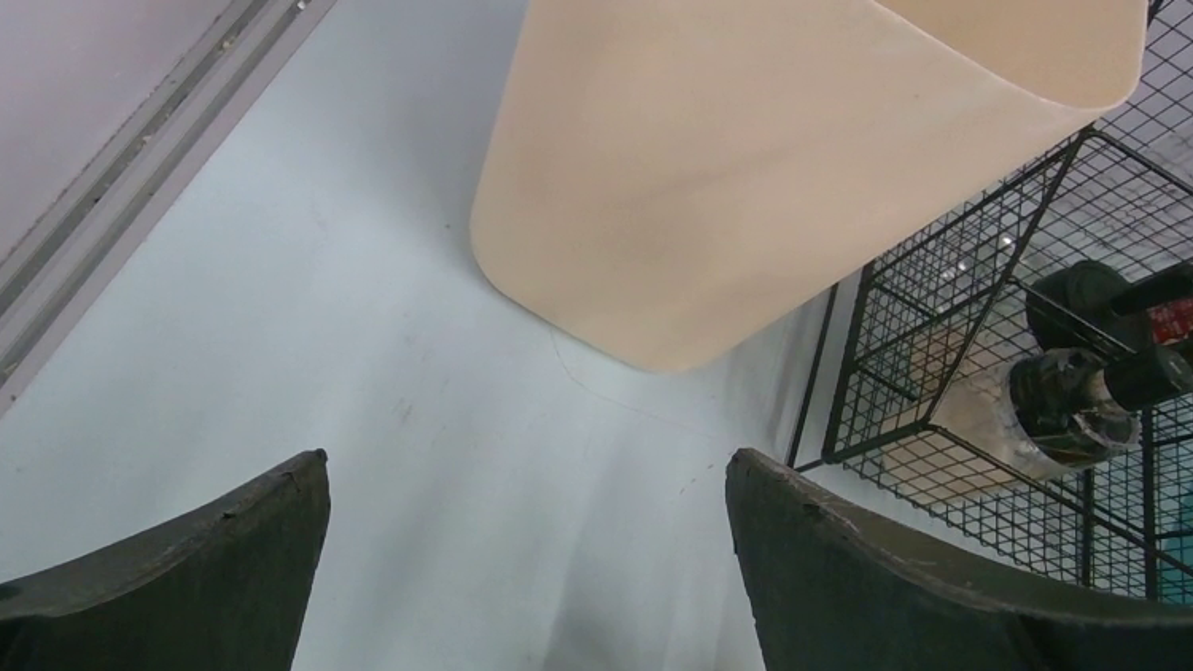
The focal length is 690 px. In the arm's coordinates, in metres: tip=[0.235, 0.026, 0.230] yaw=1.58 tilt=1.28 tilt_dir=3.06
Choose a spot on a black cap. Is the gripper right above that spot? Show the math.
Black cap: at (1149, 377)
Going straight down, the gripper lands at: (411, 584)
Gap right in the image ~ 0.309 m
Gap up in the image ~ 0.079 m
Image right, in the arm's axes = (cos(yaw), sin(yaw)) = (cos(1.58), sin(1.58)) = (-0.009, 1.000)
Image up, in the arm's axes = (-sin(yaw), cos(yaw)) = (-1.000, -0.009)
Move = gap right * image right + gap up * image up = 0.309 * (-0.009, 1.000) + 0.079 * (-1.000, -0.009) = (-0.082, 0.308) m
Target = tip + move = (0.235, 0.026) + (-0.082, 0.308) = (0.153, 0.334) m
Distance to move = sqrt((-0.082)**2 + 0.308**2) = 0.319 m
Lined up (within 0.02 m)? 0.319 >= 0.02, so no
